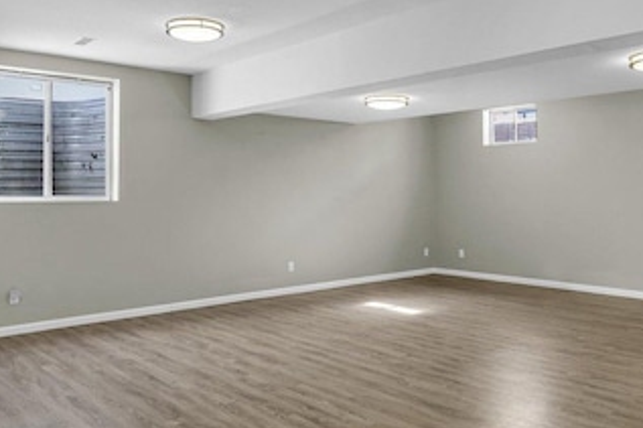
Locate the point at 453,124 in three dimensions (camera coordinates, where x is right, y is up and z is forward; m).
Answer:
(2.16, 1.47, 9.55)

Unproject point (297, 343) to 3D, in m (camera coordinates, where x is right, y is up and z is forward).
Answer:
(-0.22, -1.14, 5.23)

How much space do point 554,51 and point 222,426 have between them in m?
3.06

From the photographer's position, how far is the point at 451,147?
9.57 metres

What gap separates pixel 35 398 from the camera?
3.83 metres

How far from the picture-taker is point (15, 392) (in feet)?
12.9

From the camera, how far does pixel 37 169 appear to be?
19.0 feet

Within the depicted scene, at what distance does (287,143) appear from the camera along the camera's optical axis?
776cm

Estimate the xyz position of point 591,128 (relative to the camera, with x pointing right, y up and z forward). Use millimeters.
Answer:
(3616, 1154, 7844)

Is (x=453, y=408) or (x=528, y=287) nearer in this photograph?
(x=453, y=408)

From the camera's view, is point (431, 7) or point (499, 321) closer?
point (431, 7)

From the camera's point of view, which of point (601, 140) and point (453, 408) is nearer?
point (453, 408)

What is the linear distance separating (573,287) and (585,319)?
6.49 ft

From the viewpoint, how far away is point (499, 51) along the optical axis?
152 inches

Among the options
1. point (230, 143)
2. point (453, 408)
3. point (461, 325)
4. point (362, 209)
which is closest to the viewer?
point (453, 408)

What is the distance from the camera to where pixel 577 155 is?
26.2 ft

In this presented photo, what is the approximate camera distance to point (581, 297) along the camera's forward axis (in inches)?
295

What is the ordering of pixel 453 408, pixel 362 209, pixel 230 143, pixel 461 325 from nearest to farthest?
pixel 453 408 → pixel 461 325 → pixel 230 143 → pixel 362 209

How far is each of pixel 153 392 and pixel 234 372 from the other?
2.15ft

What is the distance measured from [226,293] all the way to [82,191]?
2.06m

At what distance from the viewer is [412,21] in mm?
4384

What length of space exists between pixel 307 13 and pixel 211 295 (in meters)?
3.78

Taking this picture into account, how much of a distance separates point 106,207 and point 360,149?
395cm
